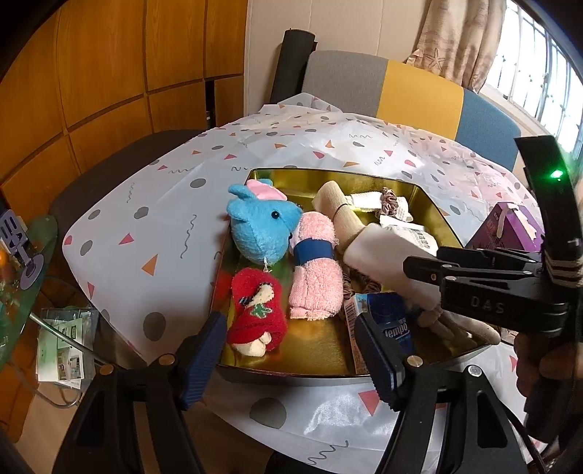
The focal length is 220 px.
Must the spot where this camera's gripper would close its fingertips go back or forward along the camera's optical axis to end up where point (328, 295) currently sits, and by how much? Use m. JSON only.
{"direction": "forward", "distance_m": 0.057}

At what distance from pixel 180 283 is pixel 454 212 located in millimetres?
520

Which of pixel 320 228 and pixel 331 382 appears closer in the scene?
pixel 331 382

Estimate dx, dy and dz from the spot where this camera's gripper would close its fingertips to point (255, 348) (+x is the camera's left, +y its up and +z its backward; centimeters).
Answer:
(2.6, -3.9, -3.5)

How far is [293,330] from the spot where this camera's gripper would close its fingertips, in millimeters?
81

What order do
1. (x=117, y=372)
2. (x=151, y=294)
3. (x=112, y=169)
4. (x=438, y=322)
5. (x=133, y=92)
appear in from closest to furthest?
(x=117, y=372), (x=438, y=322), (x=151, y=294), (x=112, y=169), (x=133, y=92)

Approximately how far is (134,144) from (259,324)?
2.629ft

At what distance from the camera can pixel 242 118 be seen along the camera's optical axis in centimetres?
73.8

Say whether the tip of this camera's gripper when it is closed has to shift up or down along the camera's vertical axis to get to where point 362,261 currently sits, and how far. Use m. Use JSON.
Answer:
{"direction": "up", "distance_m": 0.029}

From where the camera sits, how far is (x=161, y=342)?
18.3 centimetres

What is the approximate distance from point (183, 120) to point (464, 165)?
1.253m

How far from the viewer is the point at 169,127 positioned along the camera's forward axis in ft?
2.683

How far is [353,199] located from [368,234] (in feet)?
0.362

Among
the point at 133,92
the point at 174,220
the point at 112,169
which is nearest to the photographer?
the point at 174,220

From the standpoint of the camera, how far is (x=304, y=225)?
0.792 ft

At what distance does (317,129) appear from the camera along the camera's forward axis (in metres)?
0.529

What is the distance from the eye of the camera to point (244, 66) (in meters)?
1.057

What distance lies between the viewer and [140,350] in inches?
7.04

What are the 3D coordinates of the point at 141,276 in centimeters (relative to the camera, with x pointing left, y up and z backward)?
(18.3, -2.7, -23.2)

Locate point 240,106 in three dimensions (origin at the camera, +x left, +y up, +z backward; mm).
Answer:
(329, 994, -1233)

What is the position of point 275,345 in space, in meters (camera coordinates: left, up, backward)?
(0.012, -0.076, -0.176)

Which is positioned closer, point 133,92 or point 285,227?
point 285,227

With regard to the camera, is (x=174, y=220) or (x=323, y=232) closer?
(x=323, y=232)

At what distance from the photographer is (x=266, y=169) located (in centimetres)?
31.6

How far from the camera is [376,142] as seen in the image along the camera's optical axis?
1.703 feet

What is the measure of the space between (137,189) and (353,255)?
0.425 metres

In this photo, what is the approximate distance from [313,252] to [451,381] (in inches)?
6.90
